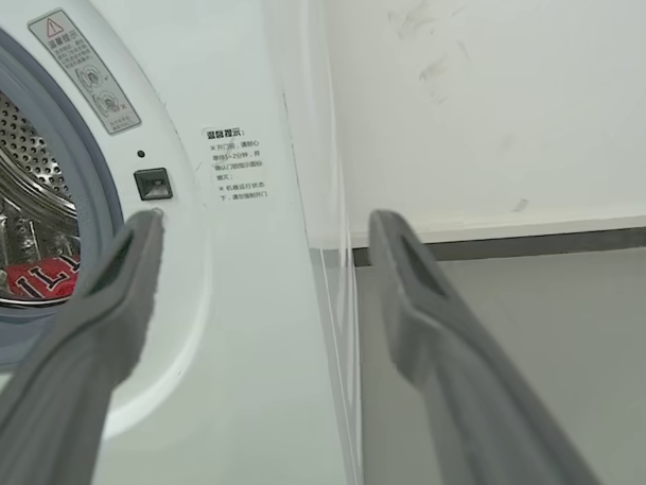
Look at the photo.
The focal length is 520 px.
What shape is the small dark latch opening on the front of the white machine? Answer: It is roughly square.
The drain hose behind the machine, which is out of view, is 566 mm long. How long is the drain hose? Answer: The drain hose is 566 mm long.
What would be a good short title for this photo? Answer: Gripper beside an open washing machine
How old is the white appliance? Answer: The photo doesn't show how old the appliance is, so I can't tell.
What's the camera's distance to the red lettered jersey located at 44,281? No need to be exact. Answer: 58cm
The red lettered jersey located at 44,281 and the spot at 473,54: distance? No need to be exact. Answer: 71cm
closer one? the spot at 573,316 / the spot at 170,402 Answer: The spot at 170,402
